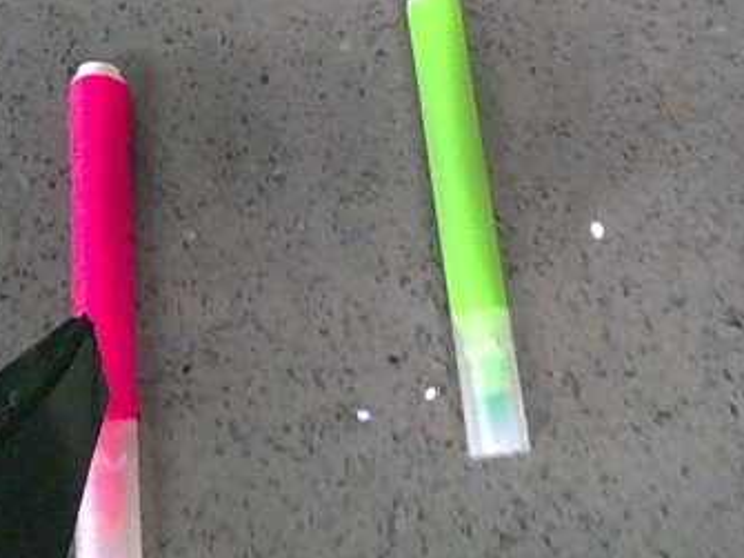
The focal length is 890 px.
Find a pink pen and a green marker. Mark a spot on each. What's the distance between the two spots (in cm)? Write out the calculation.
Pink pen: at (101, 192), depth ≈ 23.2 cm
Green marker: at (496, 425), depth ≈ 21.6 cm
Difference in the image plane ≈ 11.6 cm
Depth difference = 23.2 − 21.6 = 1.6 cm
Distance = √(difference in the image plane² + depth difference²) = √(11.6² + 1.6²) = 11.7 cm
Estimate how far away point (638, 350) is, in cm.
23.2
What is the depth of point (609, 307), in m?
0.23
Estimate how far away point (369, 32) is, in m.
0.26
